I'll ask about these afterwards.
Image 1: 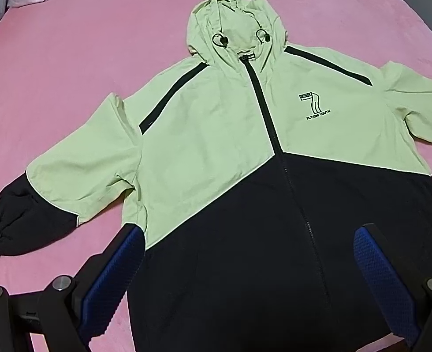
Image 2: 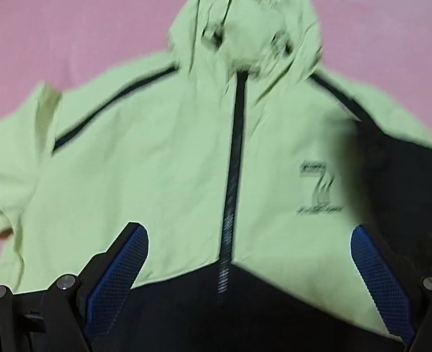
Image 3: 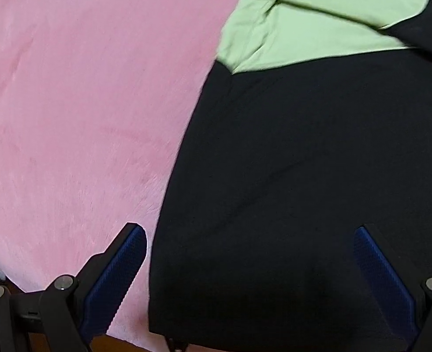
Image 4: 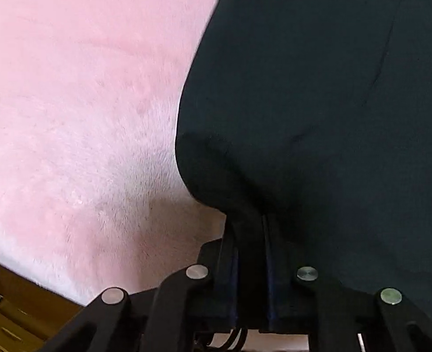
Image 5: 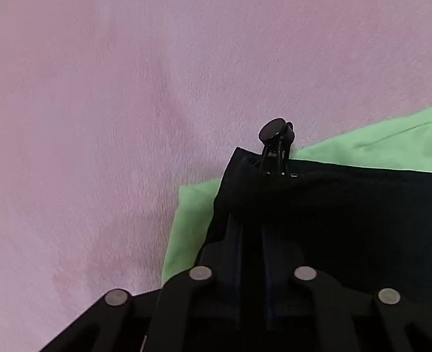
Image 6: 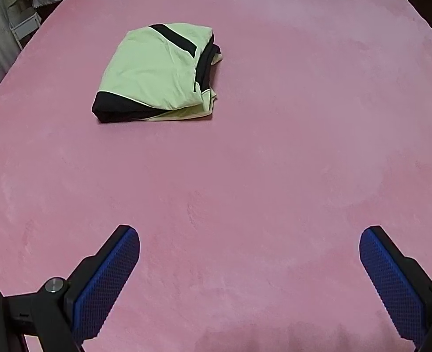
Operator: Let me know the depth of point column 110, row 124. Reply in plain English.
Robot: Close to 576 mm.
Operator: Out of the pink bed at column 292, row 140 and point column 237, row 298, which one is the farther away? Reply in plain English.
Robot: That's the pink bed at column 292, row 140.
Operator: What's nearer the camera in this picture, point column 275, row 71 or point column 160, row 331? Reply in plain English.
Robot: Going with point column 160, row 331.
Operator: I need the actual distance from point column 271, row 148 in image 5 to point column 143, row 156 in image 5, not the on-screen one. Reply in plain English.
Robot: Close to 65 mm.
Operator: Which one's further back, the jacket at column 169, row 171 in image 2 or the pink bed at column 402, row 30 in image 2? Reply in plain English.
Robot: The pink bed is further away.
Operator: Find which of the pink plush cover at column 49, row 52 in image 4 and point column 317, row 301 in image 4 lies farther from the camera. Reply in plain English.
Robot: It would be the pink plush cover at column 49, row 52 in image 4.
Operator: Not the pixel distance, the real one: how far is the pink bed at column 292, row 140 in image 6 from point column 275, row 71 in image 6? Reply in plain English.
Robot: Around 213 mm, point to point.
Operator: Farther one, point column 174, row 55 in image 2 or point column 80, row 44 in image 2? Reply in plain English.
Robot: That would be point column 80, row 44 in image 2.
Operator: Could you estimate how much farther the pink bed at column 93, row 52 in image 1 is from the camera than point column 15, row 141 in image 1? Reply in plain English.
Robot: That's about 94 mm.
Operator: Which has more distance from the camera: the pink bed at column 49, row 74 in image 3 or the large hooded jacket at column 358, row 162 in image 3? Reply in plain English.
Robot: It's the pink bed.
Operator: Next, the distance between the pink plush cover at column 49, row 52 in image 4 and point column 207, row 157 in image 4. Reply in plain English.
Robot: Estimated: 127 mm.
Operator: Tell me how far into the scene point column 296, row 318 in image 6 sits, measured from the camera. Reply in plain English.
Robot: 351 mm, roughly.
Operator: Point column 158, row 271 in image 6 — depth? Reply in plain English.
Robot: The depth is 410 mm.
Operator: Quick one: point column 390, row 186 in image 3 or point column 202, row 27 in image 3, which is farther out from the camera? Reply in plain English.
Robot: The more distant is point column 202, row 27 in image 3.
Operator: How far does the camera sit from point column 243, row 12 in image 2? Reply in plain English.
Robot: I'd estimate 356 mm.
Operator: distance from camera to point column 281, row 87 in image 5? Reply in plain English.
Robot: Point column 281, row 87 in image 5 sits about 134 mm away.
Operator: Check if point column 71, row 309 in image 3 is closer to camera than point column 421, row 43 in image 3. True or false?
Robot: true
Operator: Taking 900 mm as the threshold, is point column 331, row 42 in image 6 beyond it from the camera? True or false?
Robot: false
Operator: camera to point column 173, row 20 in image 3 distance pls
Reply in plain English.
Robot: Approximately 256 mm.
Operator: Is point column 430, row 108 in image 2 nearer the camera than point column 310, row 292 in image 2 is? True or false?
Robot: false
